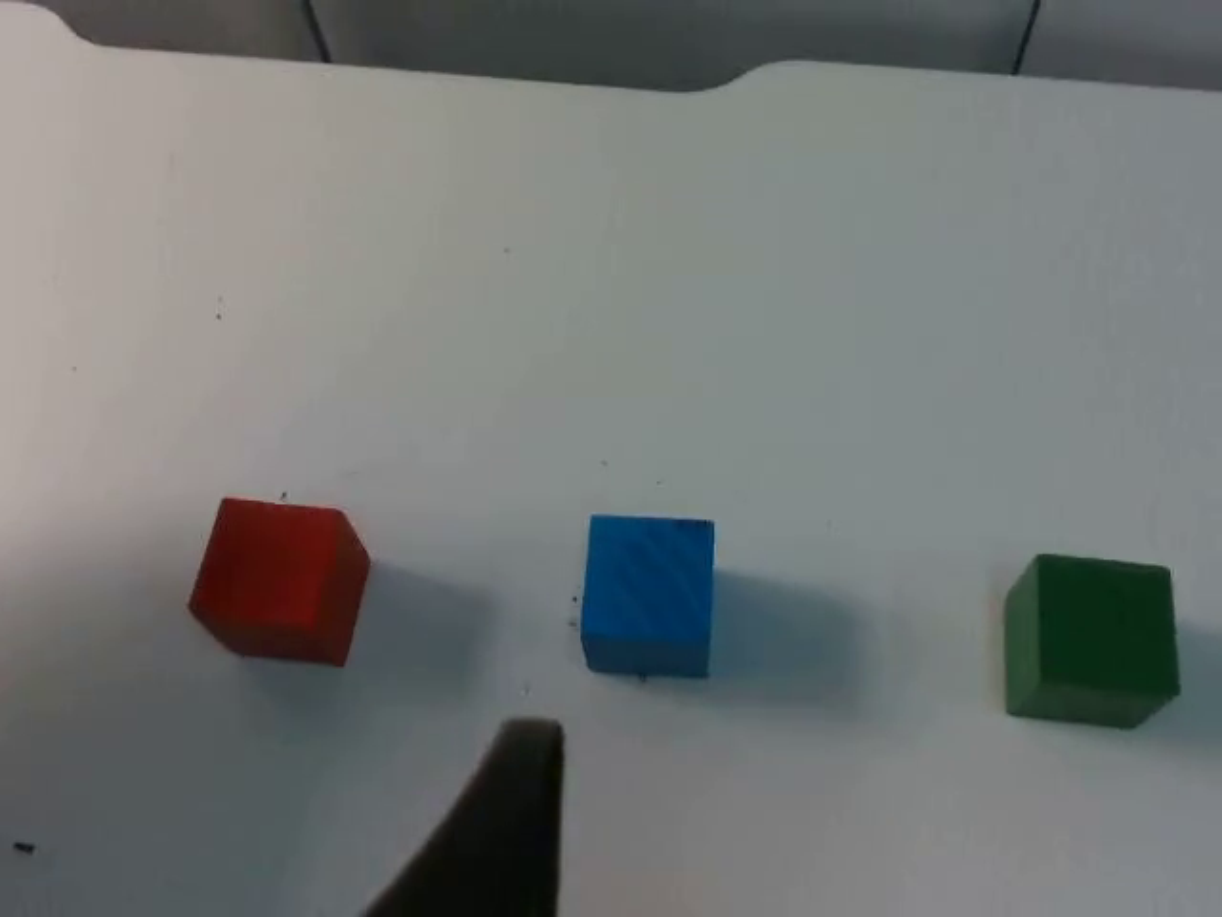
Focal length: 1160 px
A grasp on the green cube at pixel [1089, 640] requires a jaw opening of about 6 cm.
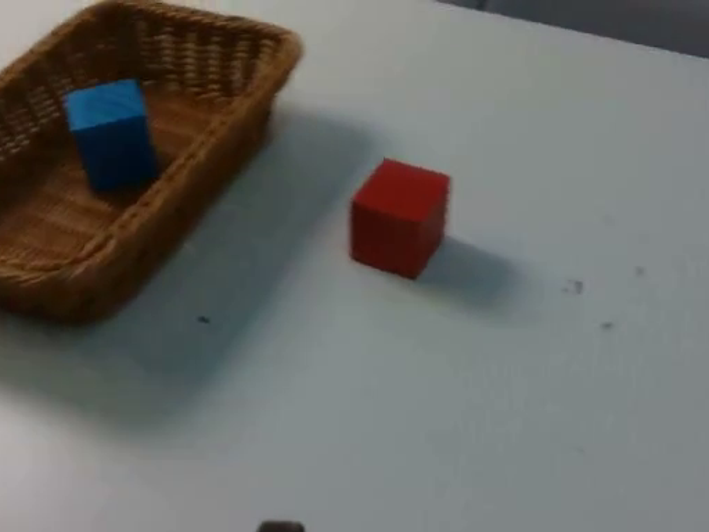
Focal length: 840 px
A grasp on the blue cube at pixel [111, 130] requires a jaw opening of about 5 cm.
